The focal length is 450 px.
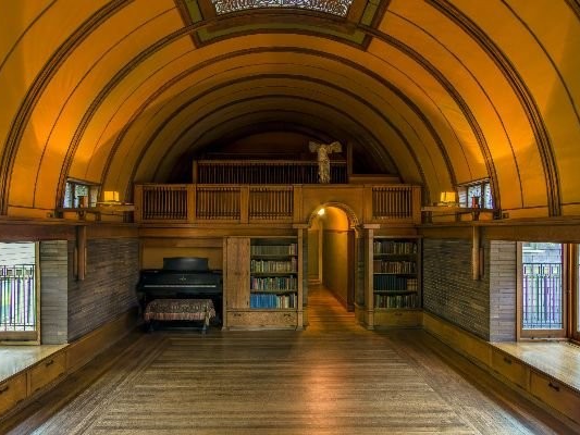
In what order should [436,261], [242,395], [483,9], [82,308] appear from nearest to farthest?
[483,9] < [242,395] < [82,308] < [436,261]

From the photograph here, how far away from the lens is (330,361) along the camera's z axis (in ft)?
23.9

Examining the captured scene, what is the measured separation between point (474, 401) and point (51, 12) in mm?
6402

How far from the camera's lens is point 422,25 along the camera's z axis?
542 centimetres

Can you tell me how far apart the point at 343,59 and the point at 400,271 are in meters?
4.66

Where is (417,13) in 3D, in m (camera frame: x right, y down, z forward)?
(1.47, -2.35, 5.20)

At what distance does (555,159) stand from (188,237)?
6.94 m

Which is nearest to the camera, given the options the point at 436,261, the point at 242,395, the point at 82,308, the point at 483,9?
the point at 483,9

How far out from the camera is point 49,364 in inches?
235

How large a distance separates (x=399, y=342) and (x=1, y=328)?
21.7 feet

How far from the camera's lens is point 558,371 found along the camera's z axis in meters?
5.41

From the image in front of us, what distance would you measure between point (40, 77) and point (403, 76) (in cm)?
500

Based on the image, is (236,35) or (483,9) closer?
(483,9)

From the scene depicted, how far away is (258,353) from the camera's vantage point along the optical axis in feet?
25.1

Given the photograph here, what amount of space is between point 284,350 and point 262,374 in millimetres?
1286

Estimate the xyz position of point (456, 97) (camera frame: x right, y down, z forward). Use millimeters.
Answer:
(2350, -1699, 6387)

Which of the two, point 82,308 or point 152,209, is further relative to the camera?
point 152,209

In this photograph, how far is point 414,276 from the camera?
970 centimetres

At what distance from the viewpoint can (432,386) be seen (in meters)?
6.14

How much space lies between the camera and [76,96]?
568cm

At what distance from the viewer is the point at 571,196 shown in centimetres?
505

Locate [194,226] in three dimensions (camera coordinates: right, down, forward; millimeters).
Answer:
(-2036, 197, 9483)
